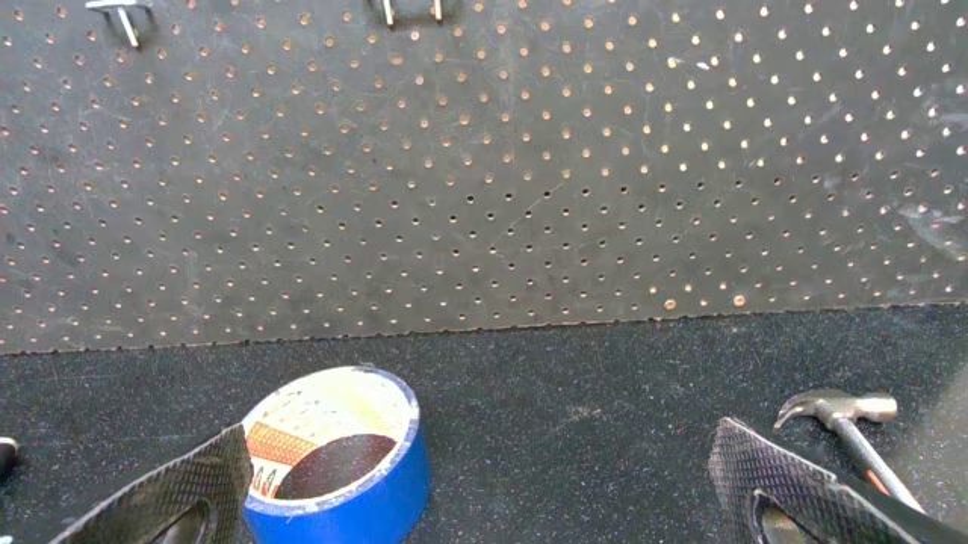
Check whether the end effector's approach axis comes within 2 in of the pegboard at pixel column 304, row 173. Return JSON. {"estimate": false}
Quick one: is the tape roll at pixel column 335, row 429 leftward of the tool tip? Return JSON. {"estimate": true}
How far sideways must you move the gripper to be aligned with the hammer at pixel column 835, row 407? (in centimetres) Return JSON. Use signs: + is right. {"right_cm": 18.9}
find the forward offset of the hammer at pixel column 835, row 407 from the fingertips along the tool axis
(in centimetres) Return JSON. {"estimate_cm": 13.1}
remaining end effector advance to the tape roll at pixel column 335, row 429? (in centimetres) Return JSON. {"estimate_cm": 13.3}
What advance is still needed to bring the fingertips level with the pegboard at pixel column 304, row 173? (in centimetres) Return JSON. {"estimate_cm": 24.6}
